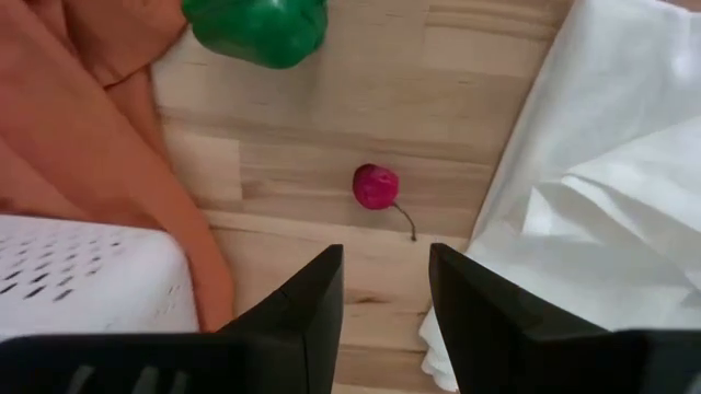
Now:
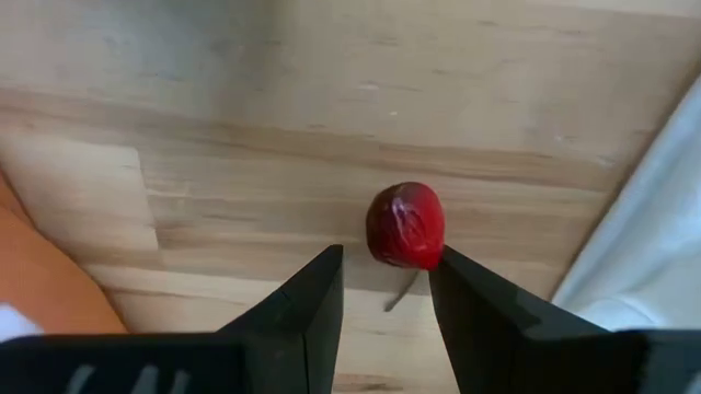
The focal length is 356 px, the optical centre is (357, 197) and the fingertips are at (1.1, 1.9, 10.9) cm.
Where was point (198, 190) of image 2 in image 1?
[269, 164]
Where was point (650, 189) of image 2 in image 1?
[511, 163]
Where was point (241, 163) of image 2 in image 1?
[294, 148]
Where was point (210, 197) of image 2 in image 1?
[275, 168]
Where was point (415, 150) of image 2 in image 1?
[389, 142]
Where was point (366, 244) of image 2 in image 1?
[356, 198]
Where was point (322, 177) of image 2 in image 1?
[338, 157]
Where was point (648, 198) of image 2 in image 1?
[511, 168]
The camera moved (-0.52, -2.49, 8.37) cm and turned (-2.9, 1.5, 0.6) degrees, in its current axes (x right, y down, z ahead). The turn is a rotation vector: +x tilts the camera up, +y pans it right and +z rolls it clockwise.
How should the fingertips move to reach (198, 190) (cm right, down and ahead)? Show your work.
Same point in image 1: (269, 164)
Lens distortion: small
With the camera's turn undone = (269, 164) rotated by (2.9, -1.5, -0.6) degrees = (258, 146)
Disparity in x = 258 - 198 = 60 px
Pixels from centre = 258 - 357 = -99 px
Depth = (focal length * move right - pixels from centre * move ahead) / disparity = (356 * (-0.52) - (-99) * 8.37) / 60 = (-185.12 - (-828.63)) / 60 = 643.51 / 60 = 10.7 cm
Right of the camera = (x - centre x) * depth / focal length = (198 - 357) * 10.7 / 356 = -4.8 cm
Down from the camera = (y - centre y) * depth / focal length = (190 - 197) * 10.7 / 356 = -0.2 cm
Offset = (right, down, depth) - fingertips = (-4.8, -0.2, 10.7) - (1.1, 1.9, 10.9) = (-5.9, -2.1, -0.2) cm
Between the fingers? no
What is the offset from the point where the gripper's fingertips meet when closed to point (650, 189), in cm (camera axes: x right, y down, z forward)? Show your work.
Same point in image 1: (511, 163)
Lens distortion: small
With the camera's turn undone = (511, 163) rotated by (2.9, -1.5, -0.6) degrees = (501, 144)
Disparity in x = 501 - 650 = -149 px
Pixels from centre = 501 - 357 = 144 px
Depth = (focal length * move right - pixels from centre * move ahead) / disparity = (356 * (-0.52) - 144 * 8.37) / (-149) = (-185.12 - 1205.28) / (-149) = -1390.4 / (-149) = 9.3 cm
Right of the camera = (x - centre x) * depth / focal length = (650 - 357) * 9.3 / 356 = 7.7 cm
Down from the camera = (y - centre y) * depth / focal length = (189 - 197) * 9.3 / 356 = -0.2 cm
Offset = (right, down, depth) - fingertips = (7.7, -0.2, 9.3) - (1.1, 1.9, 10.9) = (6.6, -2.1, -1.6) cm
Between the fingers? no
